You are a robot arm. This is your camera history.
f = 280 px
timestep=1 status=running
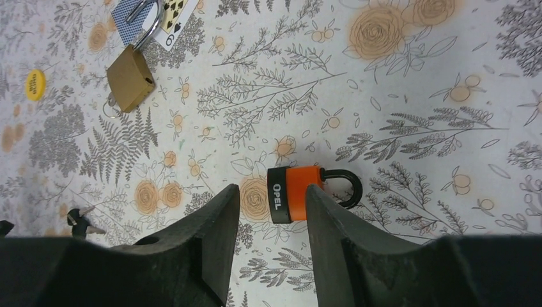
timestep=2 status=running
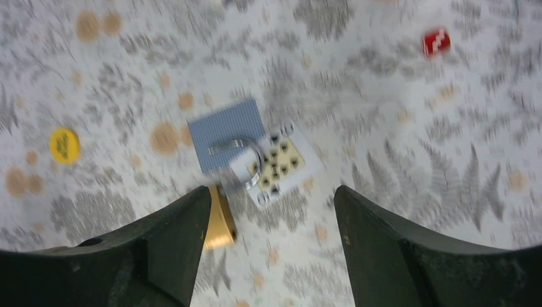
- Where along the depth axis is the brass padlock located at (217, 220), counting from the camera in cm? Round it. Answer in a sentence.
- The camera sees the brass padlock located at (217, 220) at a depth of 30 centimeters.
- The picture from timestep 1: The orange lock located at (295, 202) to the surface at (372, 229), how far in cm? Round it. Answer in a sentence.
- The actual distance between the orange lock located at (295, 202) and the surface at (372, 229) is close to 13 centimeters.
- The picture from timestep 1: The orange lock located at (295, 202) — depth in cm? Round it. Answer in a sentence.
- In camera coordinates, the orange lock located at (295, 202) has a depth of 21 centimeters.
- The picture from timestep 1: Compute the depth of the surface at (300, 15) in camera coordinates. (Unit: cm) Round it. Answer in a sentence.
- In camera coordinates, the surface at (300, 15) has a depth of 24 centimeters.
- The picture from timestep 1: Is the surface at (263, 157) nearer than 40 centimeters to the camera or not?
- yes
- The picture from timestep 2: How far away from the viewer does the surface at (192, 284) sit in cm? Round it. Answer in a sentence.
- The photo places the surface at (192, 284) at a depth of 12 centimeters.
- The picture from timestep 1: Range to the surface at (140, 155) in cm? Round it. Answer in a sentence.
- In camera coordinates, the surface at (140, 155) has a depth of 33 centimeters.
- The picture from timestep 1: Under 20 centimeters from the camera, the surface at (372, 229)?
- yes
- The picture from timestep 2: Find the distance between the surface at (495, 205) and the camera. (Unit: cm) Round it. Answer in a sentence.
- The distance between the lens and the surface at (495, 205) is 24 centimeters.
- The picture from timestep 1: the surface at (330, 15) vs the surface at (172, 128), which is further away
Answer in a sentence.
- Between the surface at (330, 15) and the surface at (172, 128), the one lying at greater depth is the surface at (172, 128).
